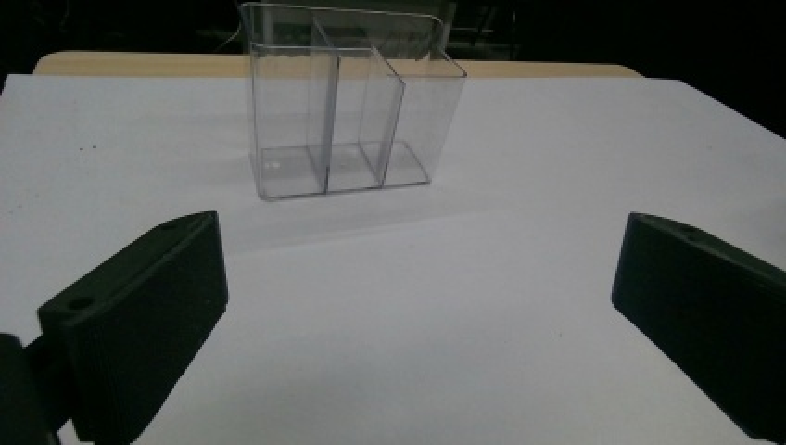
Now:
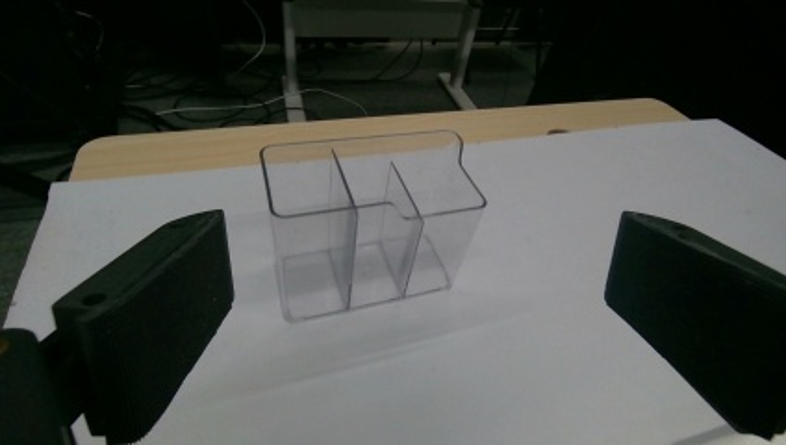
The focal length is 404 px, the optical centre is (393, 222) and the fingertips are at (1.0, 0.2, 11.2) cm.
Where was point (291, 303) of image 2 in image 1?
[267, 184]
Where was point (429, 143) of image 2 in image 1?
[409, 25]
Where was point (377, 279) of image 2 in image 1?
[355, 171]
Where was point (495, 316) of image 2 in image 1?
[473, 211]
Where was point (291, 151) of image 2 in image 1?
[269, 12]
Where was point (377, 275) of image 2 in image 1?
[355, 168]
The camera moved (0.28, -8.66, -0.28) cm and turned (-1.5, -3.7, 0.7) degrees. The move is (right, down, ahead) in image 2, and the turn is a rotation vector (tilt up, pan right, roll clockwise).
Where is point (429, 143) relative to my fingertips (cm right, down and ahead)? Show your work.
In image 1: (409, 25)
Lens distortion: small
Corrected for the turn = (409, 25) rotated by (1.5, 3.7, -0.7) degrees = (433, 10)
Shift in y = 10 - 143 = -133 px
Pixels from centre = 10 - 222 = -212 px
Depth = (focal length * move down - pixels from centre * move ahead) / shift = (404 * (-8.66) - (-212) * (-0.28)) / (-133) = (-3498.64 - 59.36) / (-133) = -3558 / (-133) = 26.8 cm
Right of the camera = (x - centre x) * depth / focal length = (429 - 393) * 26.8 / 404 = 2.4 cm
Down from the camera = (y - centre y) * depth / focal length = (143 - 222) * 26.8 / 404 = -5.2 cm
Offset = (right, down, depth) - fingertips = (2.4, -5.2, 26.8) - (1.0, 0.2, 11.2) = (1.4, -5.4, 15.6) cm
Between the fingers? no
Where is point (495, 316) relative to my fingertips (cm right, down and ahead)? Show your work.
In image 1: (473, 211)
Lens distortion: small
Corrected for the turn = (473, 211) rotated by (1.5, 3.7, -0.7) degrees = (500, 199)
Shift in y = 199 - 316 = -117 px
Pixels from centre = 199 - 222 = -23 px
Depth = (focal length * move down - pixels from centre * move ahead) / shift = (404 * (-8.66) - (-23) * (-0.28)) / (-117) = (-3498.64 - 6.44) / (-117) = -3505.08 / (-117) = 30.0 cm
Right of the camera = (x - centre x) * depth / focal length = (495 - 393) * 30.0 / 404 = 7.6 cm
Down from the camera = (y - centre y) * depth / focal length = (316 - 222) * 30.0 / 404 = 7.0 cm
Offset = (right, down, depth) - fingertips = (7.6, 7.0, 30.0) - (1.0, 0.2, 11.2) = (6.6, 6.8, 18.8) cm
Between the fingers? no
